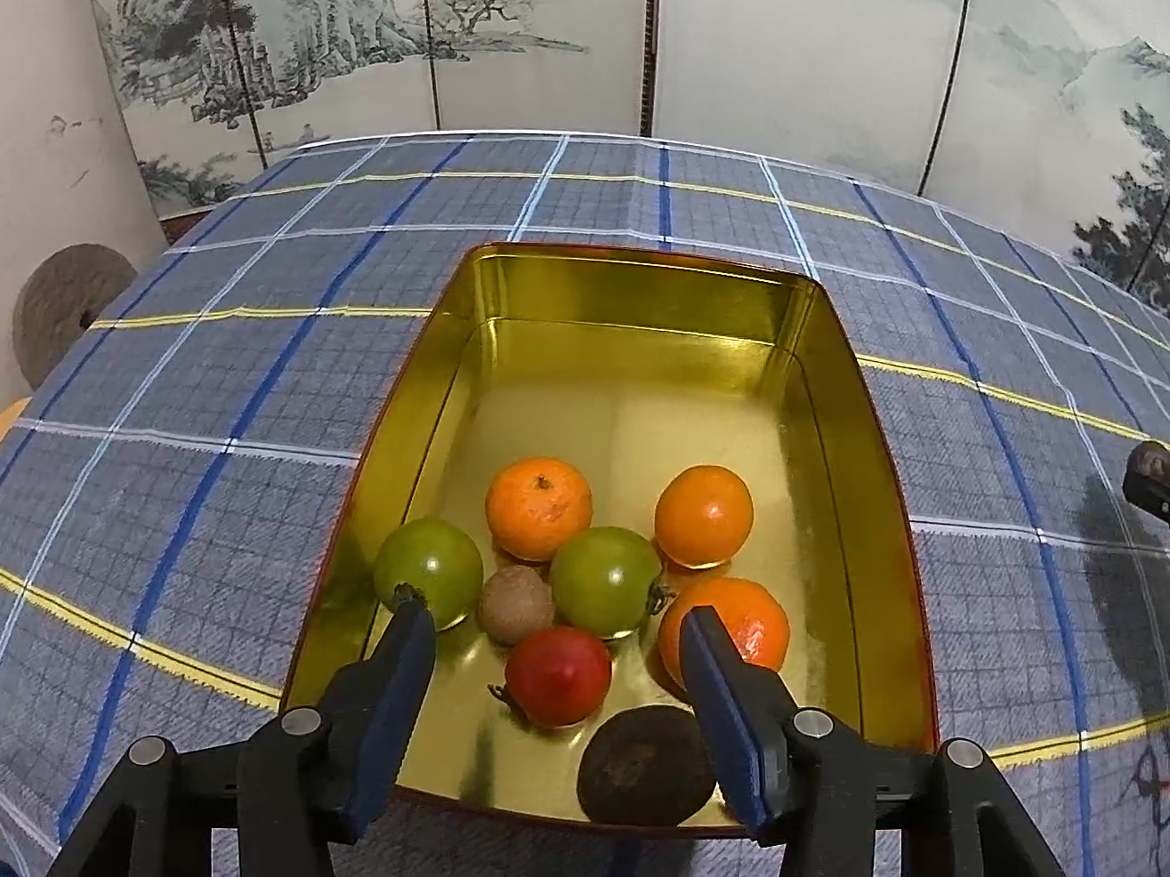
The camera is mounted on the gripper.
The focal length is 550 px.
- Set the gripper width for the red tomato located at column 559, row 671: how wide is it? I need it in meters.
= 0.031
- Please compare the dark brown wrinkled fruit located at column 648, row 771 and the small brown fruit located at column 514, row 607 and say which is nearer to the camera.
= dark brown wrinkled fruit
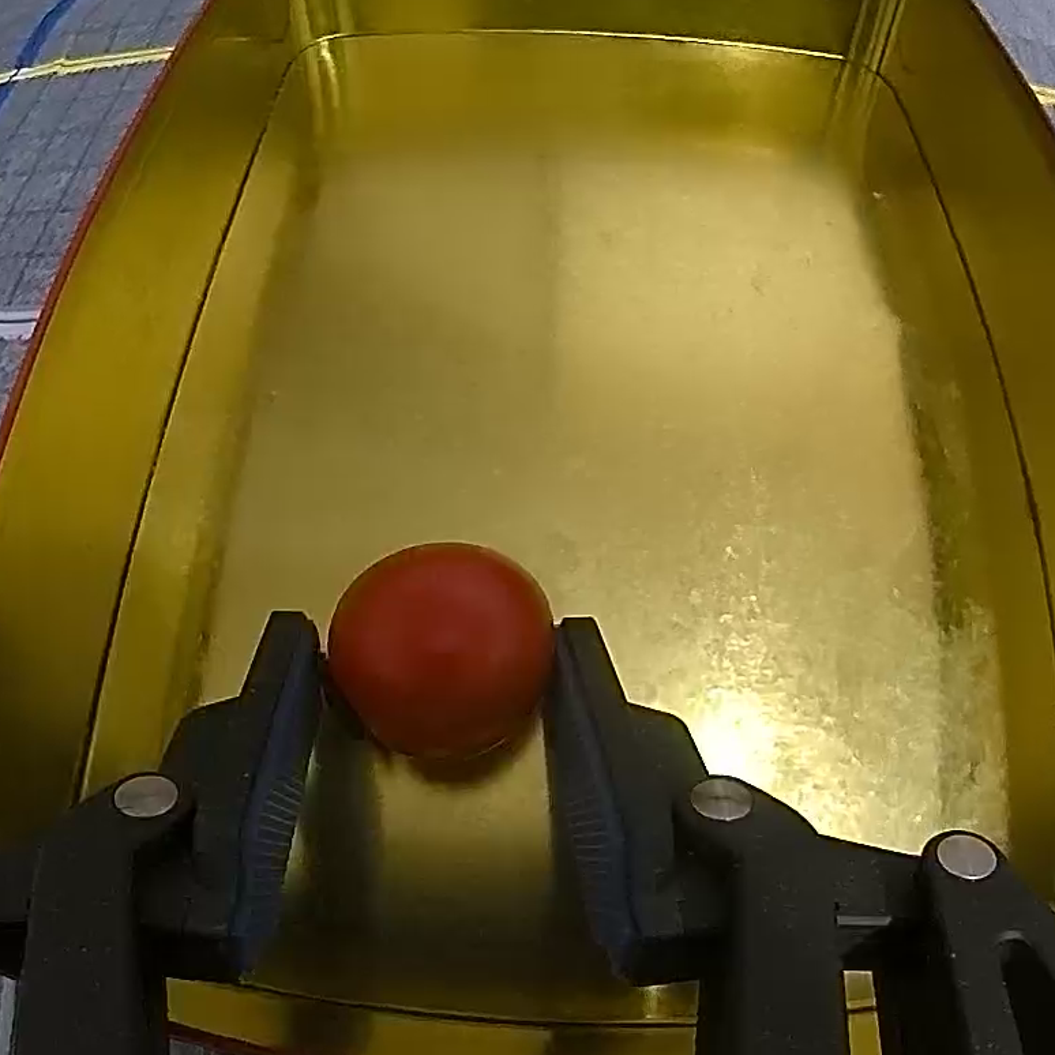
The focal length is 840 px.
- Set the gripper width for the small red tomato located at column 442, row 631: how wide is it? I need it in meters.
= 0.030
